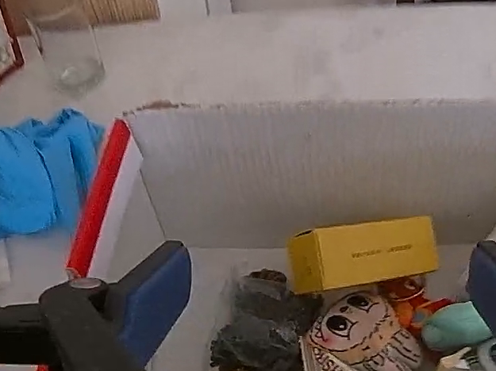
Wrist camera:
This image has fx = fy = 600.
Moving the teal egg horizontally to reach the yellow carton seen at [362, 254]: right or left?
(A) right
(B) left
(B) left
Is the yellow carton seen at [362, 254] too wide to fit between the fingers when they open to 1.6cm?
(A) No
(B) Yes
(B) Yes
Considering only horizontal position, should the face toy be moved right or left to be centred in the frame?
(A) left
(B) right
(A) left
